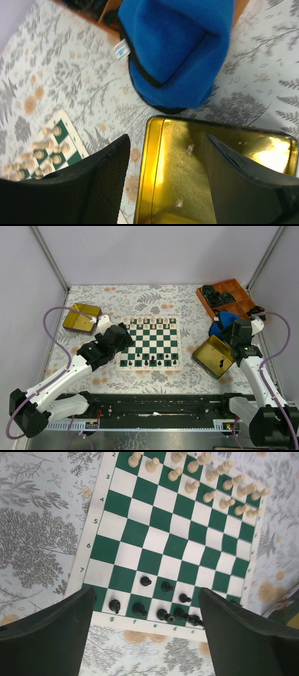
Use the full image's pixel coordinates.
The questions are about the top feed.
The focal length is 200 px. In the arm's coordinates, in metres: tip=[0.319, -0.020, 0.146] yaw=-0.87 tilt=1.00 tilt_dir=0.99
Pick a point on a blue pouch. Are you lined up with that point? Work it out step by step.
Blue pouch: pixel (174, 47)
Where the gripper would land if lowered vertically: (210, 133)
Offset right in the picture ≈ -0.016 m
Offset up in the picture ≈ 0.092 m
Picture right, in the arm's axes = (cos(yaw), sin(yaw)) = (cos(-0.87), sin(-0.87)) = (0.645, -0.764)
Picture up, in the arm's axes = (-sin(yaw), cos(yaw)) = (0.764, 0.645)
Move = offset right * picture right + offset up * picture up = -0.016 * (0.645, -0.764) + 0.092 * (0.764, 0.645) = (0.060, 0.072) m
Target = tip + move = (0.319, -0.020) + (0.060, 0.072) = (0.379, 0.052) m
Length of the move = sqrt(0.060^2 + 0.072^2) = 0.094 m
Lined up (within 0.02 m)? 0.094 >= 0.02, so no
